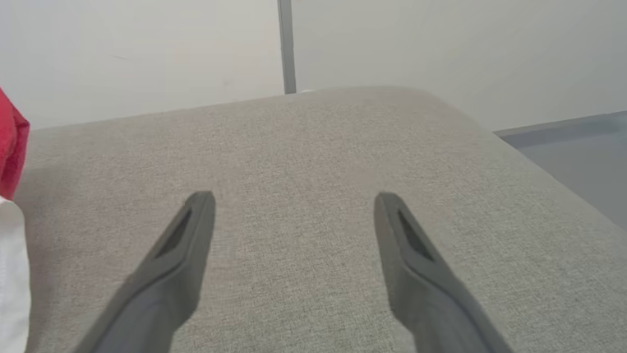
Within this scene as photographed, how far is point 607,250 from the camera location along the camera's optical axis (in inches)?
11.19

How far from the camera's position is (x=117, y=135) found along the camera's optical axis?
400 millimetres

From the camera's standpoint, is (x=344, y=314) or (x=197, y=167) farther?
(x=197, y=167)

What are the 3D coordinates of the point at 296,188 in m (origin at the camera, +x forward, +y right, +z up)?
(0.324, -0.014, -0.009)

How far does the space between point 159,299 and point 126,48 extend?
61.2 cm

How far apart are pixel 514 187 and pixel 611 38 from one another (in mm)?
809

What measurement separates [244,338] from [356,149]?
0.203 m

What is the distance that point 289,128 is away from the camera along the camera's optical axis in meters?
0.407

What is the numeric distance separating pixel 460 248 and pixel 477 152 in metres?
0.134

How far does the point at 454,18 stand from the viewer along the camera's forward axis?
2.568ft

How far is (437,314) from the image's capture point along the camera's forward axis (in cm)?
7.7

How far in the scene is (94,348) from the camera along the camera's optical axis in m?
0.066

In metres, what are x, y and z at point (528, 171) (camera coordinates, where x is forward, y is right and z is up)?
(0.357, 0.183, 0.005)

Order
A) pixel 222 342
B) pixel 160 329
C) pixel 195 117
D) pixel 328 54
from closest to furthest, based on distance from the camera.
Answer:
pixel 160 329
pixel 222 342
pixel 195 117
pixel 328 54

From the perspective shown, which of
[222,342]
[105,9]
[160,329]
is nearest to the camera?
[160,329]

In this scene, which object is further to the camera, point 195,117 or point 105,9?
point 105,9

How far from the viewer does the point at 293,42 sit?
2.334 ft

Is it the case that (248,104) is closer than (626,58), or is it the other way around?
(248,104)

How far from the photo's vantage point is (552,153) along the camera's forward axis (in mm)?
1012

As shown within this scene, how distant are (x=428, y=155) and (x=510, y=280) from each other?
0.139 meters

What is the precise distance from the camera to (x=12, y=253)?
20.7 centimetres

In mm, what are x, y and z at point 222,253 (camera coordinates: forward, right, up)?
(266, -59, -50)

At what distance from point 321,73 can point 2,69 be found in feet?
1.752
